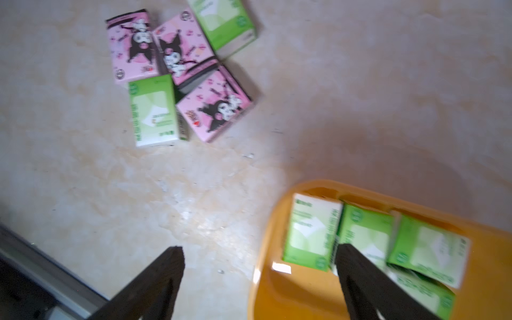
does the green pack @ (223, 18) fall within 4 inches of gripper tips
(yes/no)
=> No.
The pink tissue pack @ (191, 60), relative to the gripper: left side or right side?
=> Left.
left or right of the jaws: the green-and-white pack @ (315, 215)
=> Right.
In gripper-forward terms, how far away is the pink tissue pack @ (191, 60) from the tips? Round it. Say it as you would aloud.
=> Seven inches.
